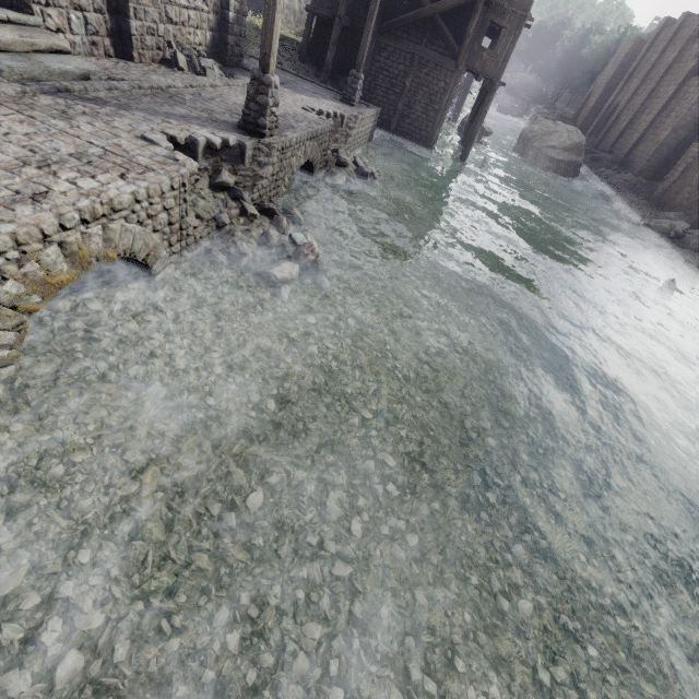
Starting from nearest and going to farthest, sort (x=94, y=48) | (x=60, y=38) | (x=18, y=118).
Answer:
(x=18, y=118) < (x=60, y=38) < (x=94, y=48)

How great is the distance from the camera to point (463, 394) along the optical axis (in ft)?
24.0

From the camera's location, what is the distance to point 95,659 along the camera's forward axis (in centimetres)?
306

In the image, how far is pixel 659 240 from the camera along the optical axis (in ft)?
75.9

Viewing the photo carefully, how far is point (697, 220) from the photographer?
80.9 feet

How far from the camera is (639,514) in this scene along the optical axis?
654cm

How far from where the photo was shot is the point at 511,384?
321 inches

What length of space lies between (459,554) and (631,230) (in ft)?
92.6

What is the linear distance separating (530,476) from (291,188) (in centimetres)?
1030

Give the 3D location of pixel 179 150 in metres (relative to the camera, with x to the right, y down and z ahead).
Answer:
(-3.60, -4.22, 7.40)

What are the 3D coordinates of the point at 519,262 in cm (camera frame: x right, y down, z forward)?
(695, -355, 1430)

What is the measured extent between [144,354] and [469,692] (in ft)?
19.3

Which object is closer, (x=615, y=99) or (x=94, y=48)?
(x=94, y=48)

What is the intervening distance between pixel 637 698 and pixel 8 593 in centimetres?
713

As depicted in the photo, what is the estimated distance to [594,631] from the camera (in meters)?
4.75

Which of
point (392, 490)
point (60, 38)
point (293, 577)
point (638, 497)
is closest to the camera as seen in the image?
point (293, 577)

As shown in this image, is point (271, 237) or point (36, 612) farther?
point (271, 237)

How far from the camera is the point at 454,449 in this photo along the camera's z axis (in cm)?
622

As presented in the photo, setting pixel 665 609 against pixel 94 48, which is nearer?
pixel 665 609

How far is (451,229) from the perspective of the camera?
46.9 ft

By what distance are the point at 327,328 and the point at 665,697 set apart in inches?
285

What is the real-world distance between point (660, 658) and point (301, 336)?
7163 millimetres

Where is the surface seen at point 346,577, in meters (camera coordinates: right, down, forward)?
(-0.03, 2.74, 4.20)
